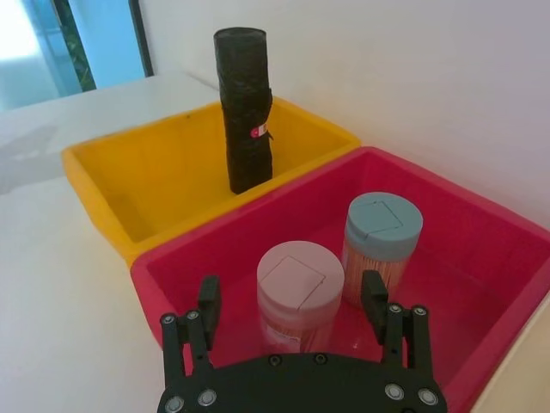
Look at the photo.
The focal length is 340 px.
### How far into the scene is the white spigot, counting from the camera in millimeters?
I can't spot any white spigot.

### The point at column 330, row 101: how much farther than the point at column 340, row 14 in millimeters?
roughly 65 millimeters

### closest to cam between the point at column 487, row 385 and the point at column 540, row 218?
the point at column 487, row 385

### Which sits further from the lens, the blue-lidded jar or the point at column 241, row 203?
the point at column 241, row 203

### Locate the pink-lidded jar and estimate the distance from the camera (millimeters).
column 300, row 292, 184 millimeters

